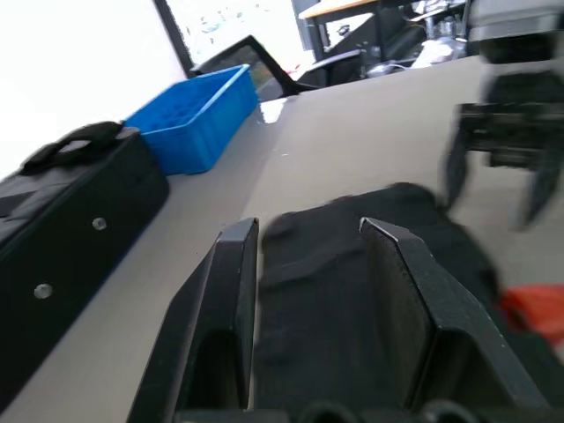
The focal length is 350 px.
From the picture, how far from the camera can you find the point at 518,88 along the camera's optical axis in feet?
0.786

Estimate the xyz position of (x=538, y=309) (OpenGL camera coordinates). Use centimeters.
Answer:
(14.0, -5.2, -18.6)

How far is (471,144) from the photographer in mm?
264

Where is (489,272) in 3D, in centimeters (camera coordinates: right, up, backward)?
(13.5, -3.8, -22.2)

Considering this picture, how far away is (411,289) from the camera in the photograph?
0.067 meters

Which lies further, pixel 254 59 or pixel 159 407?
pixel 254 59

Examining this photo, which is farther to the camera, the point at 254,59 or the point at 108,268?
the point at 254,59

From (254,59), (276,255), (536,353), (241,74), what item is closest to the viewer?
(536,353)

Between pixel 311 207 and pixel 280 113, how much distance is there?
354 mm

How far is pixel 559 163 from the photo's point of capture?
0.221 metres

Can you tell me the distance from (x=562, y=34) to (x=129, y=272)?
1.395 ft

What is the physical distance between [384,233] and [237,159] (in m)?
0.492

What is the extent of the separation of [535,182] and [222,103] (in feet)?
1.573

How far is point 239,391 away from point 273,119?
635 millimetres

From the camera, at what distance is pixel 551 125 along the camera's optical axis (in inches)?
8.69

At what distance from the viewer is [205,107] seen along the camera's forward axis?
533 mm

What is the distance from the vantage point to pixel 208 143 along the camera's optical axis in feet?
1.795

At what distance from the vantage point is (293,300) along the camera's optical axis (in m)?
0.258

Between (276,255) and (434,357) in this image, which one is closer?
(434,357)

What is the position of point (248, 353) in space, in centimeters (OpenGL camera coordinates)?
(-0.7, -2.9, -7.2)

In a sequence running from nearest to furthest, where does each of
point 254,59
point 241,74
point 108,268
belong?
point 108,268, point 241,74, point 254,59

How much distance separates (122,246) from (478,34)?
39.5 cm

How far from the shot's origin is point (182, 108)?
74.7 centimetres
